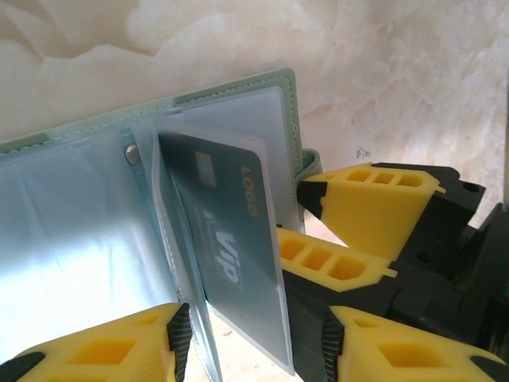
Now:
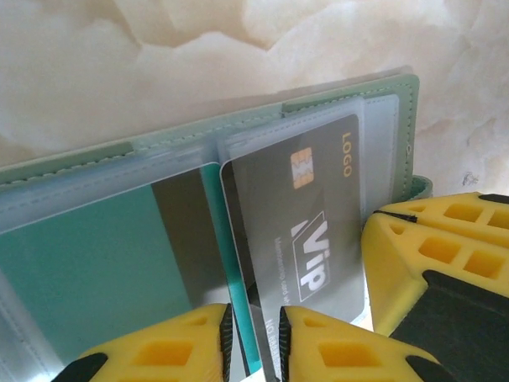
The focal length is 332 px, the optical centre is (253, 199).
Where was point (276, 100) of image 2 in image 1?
[167, 95]
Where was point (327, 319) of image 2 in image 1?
on the gripper
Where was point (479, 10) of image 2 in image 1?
[337, 15]
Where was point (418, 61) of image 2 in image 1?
[291, 58]
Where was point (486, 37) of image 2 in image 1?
[349, 36]
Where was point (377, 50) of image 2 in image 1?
[251, 51]
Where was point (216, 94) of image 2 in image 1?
[113, 93]
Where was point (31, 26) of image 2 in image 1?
out of view
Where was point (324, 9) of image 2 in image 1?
[197, 22]
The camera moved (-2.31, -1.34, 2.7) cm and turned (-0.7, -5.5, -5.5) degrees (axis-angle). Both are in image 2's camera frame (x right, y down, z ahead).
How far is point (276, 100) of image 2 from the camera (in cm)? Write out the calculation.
Match in image 1: (167, 95)
Lens distortion: small
With the camera's turn undone = (167, 95) rotated by (0.7, 5.5, 5.5) degrees = (210, 86)
Disparity in x = 210 - 276 = -66 px
Pixels from centre = 210 - 253 = -43 px
Depth = (focal length * move right - pixels from centre * move ahead) / disparity = (332 * (-2.31) - (-43) * 2.7) / (-66) = (-766.92 - (-116.1)) / (-66) = -650.82 / (-66) = 9.9 cm
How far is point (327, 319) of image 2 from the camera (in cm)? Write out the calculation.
Match in image 1: it moves with the camera, so can't triangulate
Estimated depth ~ 8.1 cm
